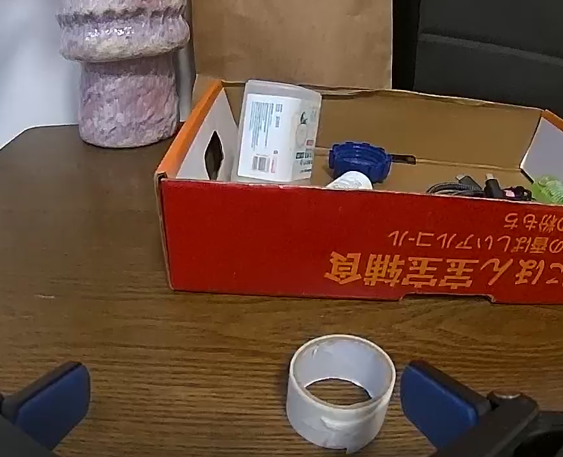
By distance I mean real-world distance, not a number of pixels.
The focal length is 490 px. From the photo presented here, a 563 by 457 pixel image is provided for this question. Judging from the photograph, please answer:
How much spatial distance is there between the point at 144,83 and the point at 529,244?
1.208ft

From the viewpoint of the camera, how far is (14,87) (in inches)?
21.36

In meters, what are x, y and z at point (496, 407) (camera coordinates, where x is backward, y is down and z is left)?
(-0.095, 0.039, -0.048)

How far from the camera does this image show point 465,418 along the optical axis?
0.325 feet

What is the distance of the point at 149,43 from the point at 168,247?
0.247m

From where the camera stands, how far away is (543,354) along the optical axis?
0.777 ft

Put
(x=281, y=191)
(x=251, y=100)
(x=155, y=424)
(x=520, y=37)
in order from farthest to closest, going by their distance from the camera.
(x=520, y=37) > (x=251, y=100) > (x=281, y=191) > (x=155, y=424)

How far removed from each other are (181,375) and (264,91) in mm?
188

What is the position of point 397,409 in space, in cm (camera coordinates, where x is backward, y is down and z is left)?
(-20.5, 8.1, -5.3)

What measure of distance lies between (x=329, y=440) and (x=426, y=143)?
345 millimetres

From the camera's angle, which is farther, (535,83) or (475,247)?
(535,83)

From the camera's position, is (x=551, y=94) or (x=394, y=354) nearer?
(x=394, y=354)

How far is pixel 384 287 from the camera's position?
266 millimetres

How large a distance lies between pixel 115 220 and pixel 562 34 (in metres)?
0.454

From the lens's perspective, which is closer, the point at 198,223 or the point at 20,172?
the point at 198,223

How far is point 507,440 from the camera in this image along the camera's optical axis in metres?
0.076

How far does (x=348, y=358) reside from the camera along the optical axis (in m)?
0.212

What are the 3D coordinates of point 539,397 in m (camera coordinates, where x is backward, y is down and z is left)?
(-0.210, 0.083, -0.131)

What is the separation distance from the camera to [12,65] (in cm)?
52.8

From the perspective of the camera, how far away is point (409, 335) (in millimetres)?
250

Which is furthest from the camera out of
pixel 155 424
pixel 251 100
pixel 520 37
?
pixel 520 37

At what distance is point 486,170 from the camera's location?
46.3 cm

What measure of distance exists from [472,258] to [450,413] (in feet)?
0.537
